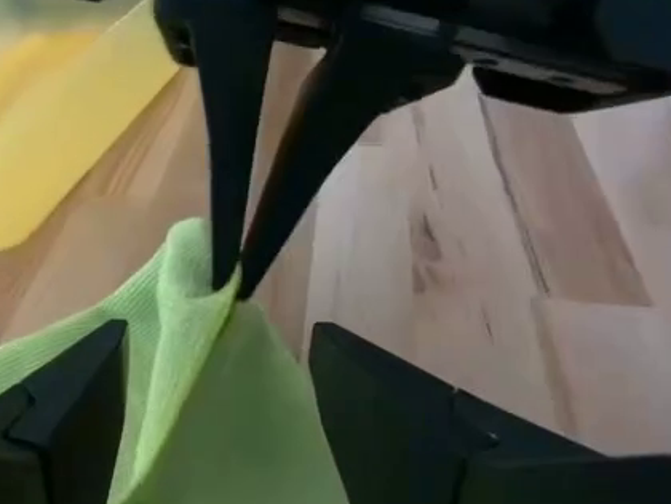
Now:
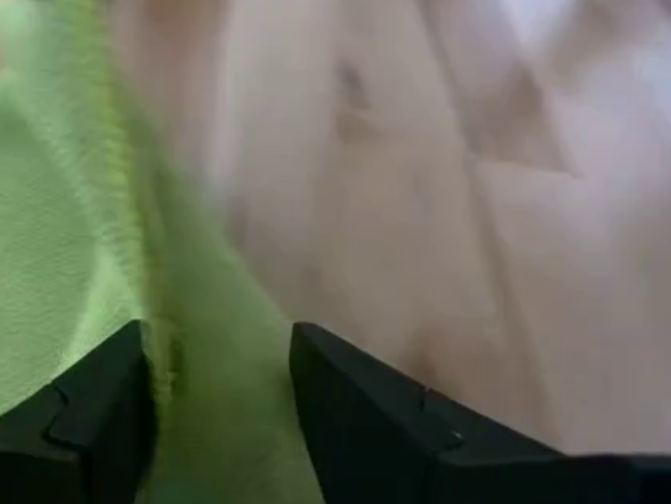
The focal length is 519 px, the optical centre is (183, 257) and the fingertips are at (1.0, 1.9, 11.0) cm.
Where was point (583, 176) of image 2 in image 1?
[654, 305]
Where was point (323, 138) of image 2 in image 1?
[401, 290]
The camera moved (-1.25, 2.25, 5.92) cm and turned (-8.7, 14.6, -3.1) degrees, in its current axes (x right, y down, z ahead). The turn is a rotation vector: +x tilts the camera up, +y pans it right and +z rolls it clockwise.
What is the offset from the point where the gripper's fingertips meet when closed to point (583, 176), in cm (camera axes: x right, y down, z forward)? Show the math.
In image 1: (654, 305)
Lens distortion: small
With the camera's turn undone = (654, 305) rotated by (8.7, -14.6, 3.1) degrees = (452, 242)
Disparity in x = 452 - 583 = -131 px
Pixels from centre = 452 - 183 = 269 px
Depth = (focal length * move right - pixels from centre * move ahead) / disparity = (519 * (-1.25) - 269 * 5.92) / (-131) = (-648.75 - 1592.48) / (-131) = -2241.23 / (-131) = 17.1 cm
Right of the camera ~ 13.4 cm
Down from the camera ~ -2.7 cm
From the fingertips = (right, down, depth) - fingertips = (13.4, -2.7, 17.1) - (1.0, 1.9, 11.0) = (12.4, -4.6, 6.1) cm
Between the fingers? no
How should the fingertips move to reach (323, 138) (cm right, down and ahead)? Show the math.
In image 1: (401, 290)
Lens distortion: small
With the camera's turn undone = (401, 290) rotated by (8.7, -14.6, 3.1) degrees = (258, 219)
Disparity in y = 219 - 138 = 81 px
Pixels from centre = 219 - 257 = -38 px
Depth = (focal length * move down - pixels from centre * move ahead) / disparity = (519 * 2.25 - (-38) * 5.92) / 81 = (1167.75 - (-224.96)) / 81 = 1392.71 / 81 = 17.2 cm
Right of the camera = (x - centre x) * depth / focal length = (323 - 183) * 17.2 / 519 = 4.6 cm
Down from the camera = (y - centre y) * depth / focal length = (138 - 257) * 17.2 / 519 = -3.9 cm
From the fingertips = (right, down, depth) - fingertips = (4.6, -3.9, 17.2) - (1.0, 1.9, 11.0) = (3.6, -5.8, 6.2) cm
Between the fingers? no
